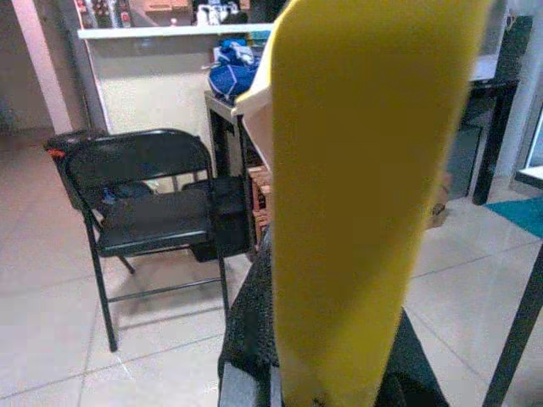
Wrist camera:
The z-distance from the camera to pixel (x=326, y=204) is 60 millimeters.
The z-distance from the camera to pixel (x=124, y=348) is 1071 millimeters.
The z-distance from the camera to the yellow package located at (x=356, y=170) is 58 millimeters.
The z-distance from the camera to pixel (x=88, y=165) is 943 millimeters.
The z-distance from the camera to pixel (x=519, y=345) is 638 millimeters.
